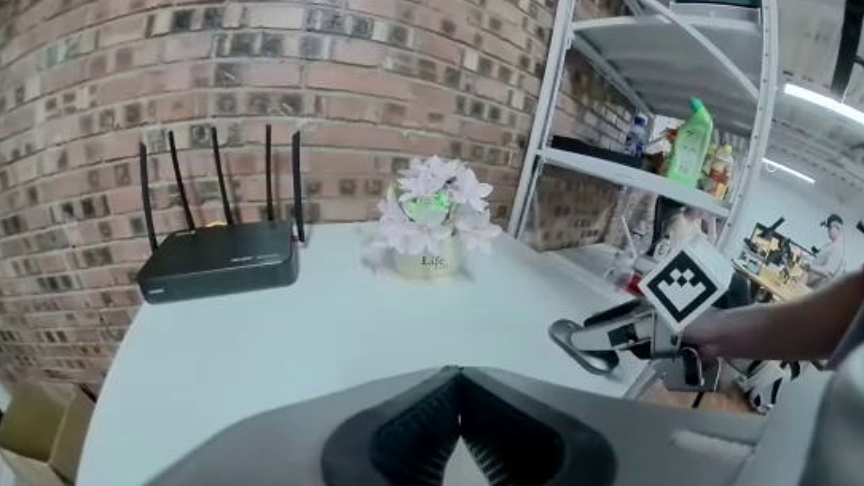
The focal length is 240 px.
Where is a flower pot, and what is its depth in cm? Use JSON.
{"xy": [413, 266], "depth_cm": 40.4}
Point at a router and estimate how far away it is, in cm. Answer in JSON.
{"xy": [233, 257], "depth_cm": 28.2}
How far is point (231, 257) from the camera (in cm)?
28.1
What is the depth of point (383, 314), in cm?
32.2
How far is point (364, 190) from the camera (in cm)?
56.9
